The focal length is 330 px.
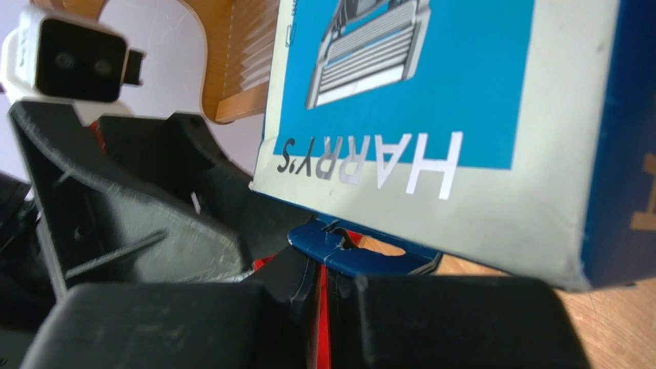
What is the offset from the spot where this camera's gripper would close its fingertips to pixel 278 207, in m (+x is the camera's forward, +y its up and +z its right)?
(0.014, 0.005, -0.022)

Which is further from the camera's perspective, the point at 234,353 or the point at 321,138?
the point at 321,138

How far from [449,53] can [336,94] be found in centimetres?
3.7

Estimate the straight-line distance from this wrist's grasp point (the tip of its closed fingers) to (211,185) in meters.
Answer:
0.074

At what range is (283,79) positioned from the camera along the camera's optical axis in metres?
0.122

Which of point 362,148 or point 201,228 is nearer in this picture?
point 362,148

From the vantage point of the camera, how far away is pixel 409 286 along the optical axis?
0.111 ft

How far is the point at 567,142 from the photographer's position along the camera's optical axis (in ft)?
0.146

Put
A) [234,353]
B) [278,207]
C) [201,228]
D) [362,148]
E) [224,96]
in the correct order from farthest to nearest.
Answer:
[224,96] > [278,207] > [201,228] > [362,148] > [234,353]

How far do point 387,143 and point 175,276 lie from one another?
0.323ft

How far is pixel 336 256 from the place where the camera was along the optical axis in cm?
9.3

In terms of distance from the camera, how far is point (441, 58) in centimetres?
6.4

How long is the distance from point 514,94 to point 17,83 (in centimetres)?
21.9

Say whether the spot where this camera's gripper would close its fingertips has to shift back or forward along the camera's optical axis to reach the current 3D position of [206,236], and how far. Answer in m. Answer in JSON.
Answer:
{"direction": "back", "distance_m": 0.033}

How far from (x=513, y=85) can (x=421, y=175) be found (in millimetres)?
22

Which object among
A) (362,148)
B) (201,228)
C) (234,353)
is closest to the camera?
(234,353)

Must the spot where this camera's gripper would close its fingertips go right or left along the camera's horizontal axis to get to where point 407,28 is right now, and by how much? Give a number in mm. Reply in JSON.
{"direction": "right", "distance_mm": 19}

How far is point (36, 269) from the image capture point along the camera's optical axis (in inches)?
8.06

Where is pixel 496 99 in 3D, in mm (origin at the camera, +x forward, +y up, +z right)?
(53, 14, 28)

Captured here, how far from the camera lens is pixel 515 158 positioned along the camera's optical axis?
0.050 metres

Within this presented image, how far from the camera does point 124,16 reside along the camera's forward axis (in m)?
0.380

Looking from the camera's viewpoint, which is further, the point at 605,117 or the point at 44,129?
the point at 44,129

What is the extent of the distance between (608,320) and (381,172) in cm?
20.5

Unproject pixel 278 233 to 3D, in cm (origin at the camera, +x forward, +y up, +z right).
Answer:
(16.5, -2.5, -2.2)

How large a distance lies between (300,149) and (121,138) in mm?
124

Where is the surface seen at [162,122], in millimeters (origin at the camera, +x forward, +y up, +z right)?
(203, 38, -99)

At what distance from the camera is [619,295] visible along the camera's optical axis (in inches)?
7.27
